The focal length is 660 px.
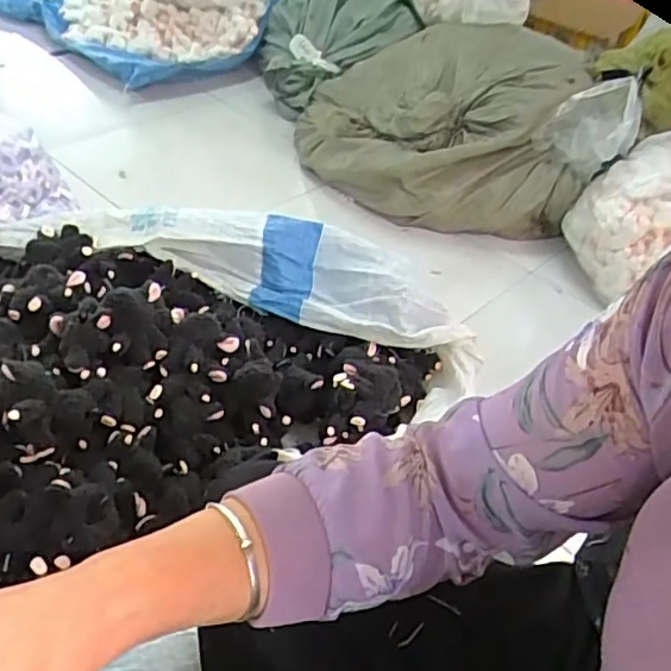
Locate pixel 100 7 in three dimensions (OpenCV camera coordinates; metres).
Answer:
(-0.774, -1.079, 2.182)

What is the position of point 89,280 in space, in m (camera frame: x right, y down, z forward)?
(-0.452, -0.102, 1.219)

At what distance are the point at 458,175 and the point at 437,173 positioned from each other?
0.05 meters

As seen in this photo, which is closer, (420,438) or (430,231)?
(420,438)

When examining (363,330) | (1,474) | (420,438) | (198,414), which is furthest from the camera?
(363,330)

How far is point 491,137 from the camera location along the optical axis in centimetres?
151.1

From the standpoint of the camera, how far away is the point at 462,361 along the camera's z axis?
1191mm

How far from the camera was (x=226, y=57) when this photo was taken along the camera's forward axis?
2.12 metres

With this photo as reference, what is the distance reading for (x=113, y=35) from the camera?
83.59 inches

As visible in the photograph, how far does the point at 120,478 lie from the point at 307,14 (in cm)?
174.1

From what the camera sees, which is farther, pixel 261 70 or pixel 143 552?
pixel 261 70

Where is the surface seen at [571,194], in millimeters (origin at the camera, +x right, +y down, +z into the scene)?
(554, -331, 1555)

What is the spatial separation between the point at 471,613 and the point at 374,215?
3.971 ft

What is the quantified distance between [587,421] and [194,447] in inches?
30.33

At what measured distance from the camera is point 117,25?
2.16 m

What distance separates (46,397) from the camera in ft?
2.93

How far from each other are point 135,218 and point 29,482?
594 mm

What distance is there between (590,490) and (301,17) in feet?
6.98

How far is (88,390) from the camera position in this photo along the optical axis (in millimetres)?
956

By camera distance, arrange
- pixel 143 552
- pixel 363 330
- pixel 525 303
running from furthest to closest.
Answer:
pixel 525 303 → pixel 363 330 → pixel 143 552

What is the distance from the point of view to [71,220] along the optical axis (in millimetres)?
1330

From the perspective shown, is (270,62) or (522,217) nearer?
(522,217)

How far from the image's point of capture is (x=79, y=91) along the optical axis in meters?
2.08
